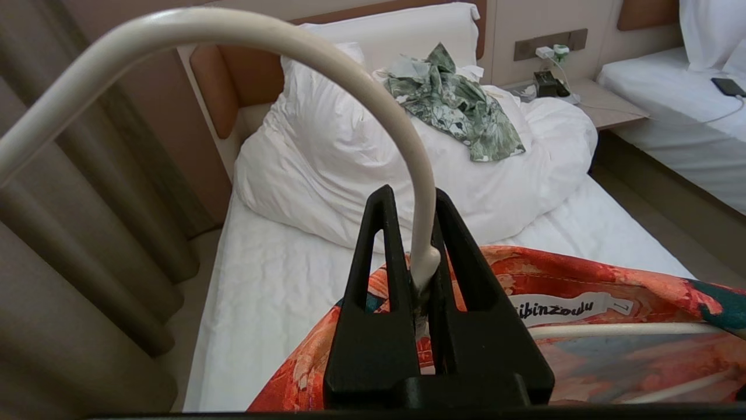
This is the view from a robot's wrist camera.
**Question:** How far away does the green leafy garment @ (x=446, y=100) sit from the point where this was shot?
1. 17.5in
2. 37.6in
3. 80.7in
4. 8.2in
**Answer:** 2.

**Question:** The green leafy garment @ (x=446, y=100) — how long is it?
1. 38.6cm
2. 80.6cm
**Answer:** 1.

